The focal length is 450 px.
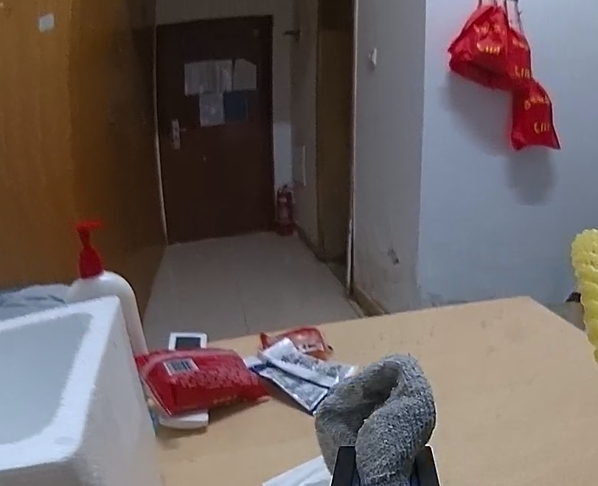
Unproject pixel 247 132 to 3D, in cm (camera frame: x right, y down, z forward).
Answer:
(-48.2, -100.4, 401.7)

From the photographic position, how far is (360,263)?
8.032 ft

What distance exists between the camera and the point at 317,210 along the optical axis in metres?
3.230

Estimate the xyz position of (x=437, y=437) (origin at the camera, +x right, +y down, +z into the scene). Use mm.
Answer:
(122, 172, 363)

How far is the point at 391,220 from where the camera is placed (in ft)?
6.477

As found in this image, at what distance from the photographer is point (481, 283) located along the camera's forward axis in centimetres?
180.1

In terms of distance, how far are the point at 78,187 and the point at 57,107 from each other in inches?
12.41

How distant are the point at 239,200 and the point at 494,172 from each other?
2.787m

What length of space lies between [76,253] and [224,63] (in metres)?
2.784

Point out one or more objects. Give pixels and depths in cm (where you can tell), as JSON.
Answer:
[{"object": "white foam box", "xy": [2, 442]}, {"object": "pump bottle", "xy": [99, 287]}, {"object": "wooden table", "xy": [562, 434], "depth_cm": 34.1}, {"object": "red packet", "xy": [201, 378], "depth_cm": 40.6}, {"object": "grey sock", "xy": [379, 420], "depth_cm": 9.6}]

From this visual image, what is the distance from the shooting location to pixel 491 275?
70.85 inches

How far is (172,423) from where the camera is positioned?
0.392 m

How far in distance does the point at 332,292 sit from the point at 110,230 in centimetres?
134.6

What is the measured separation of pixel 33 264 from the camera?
1530 mm

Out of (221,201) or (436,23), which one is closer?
(436,23)

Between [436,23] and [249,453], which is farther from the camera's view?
[436,23]

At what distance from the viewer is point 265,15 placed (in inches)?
148.37

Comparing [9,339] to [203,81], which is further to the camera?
[203,81]
